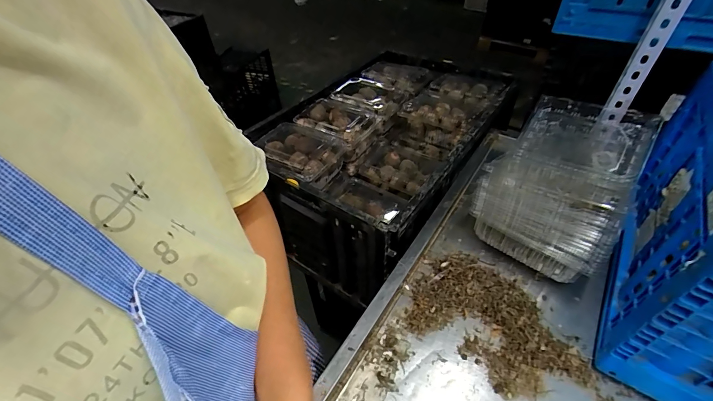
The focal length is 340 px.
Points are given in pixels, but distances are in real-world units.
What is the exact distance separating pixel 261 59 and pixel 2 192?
2.23 metres

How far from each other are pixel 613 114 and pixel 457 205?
11.87 inches

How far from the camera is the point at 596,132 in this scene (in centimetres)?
56.9

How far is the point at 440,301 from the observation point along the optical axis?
458mm

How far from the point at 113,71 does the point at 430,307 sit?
1.368 feet

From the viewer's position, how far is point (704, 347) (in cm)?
31.3

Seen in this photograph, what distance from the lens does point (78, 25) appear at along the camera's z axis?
0.532 ft

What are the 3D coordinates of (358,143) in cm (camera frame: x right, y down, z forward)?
(0.3, -11.5, 67.8)

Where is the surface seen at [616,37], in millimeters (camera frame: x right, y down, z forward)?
(539, -337, 695)

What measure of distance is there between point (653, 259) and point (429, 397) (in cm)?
30.3

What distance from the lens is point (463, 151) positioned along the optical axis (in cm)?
61.3

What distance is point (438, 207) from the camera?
1.875ft

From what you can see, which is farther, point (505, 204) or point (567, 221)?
point (505, 204)

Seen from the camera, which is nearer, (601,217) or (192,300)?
(192,300)

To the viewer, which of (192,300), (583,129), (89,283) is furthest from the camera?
(583,129)

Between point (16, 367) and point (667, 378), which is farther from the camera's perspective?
point (667, 378)

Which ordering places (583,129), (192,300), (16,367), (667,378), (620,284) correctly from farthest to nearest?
(583,129) > (620,284) > (667,378) > (192,300) > (16,367)

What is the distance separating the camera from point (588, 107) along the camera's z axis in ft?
1.84

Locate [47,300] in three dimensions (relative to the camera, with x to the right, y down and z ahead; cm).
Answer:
(-12.4, 4.0, 13.5)

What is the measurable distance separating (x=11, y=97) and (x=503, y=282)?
0.52 meters

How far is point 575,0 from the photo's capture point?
2.303 ft

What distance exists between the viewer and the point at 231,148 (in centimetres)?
25.9

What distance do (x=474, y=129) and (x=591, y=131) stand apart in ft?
0.62
